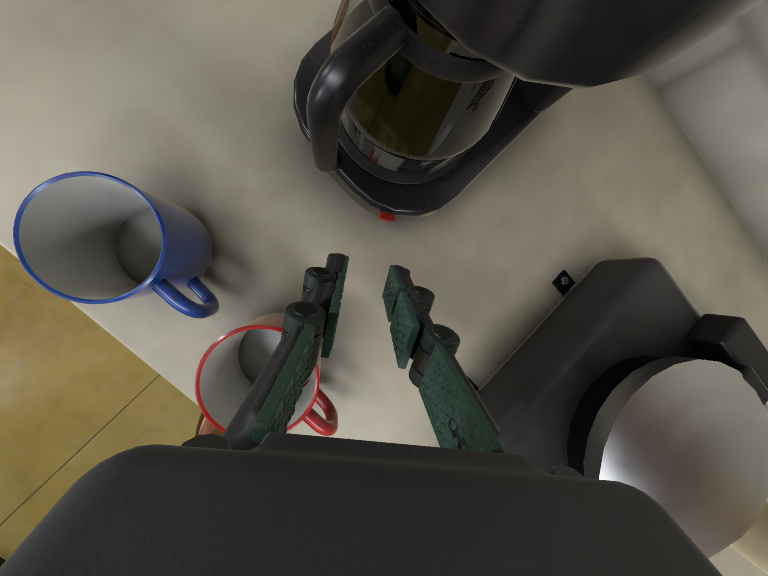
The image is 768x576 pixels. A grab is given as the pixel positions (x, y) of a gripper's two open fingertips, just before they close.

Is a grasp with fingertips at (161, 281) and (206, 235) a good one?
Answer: No

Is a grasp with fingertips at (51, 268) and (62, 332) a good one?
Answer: No

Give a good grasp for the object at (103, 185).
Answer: [[133, 310], [178, 198]]

